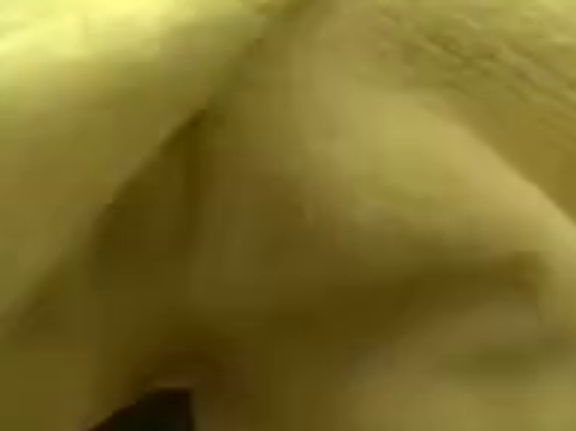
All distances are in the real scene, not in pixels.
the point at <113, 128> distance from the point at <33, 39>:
12 millimeters
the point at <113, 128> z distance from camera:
107 millimeters
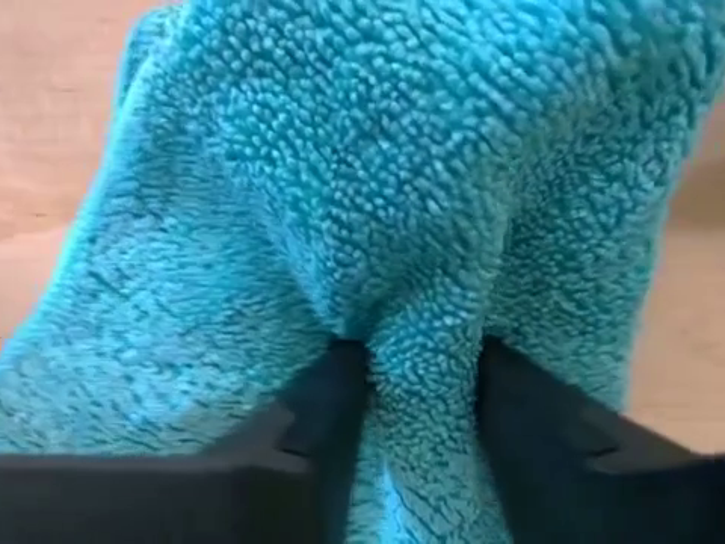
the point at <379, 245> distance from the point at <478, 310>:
21 millimeters
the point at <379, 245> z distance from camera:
85 millimeters
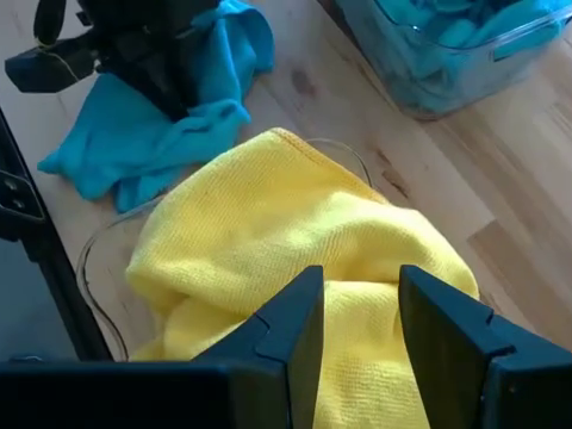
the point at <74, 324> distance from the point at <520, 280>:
354 millimeters
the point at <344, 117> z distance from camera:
350 millimeters
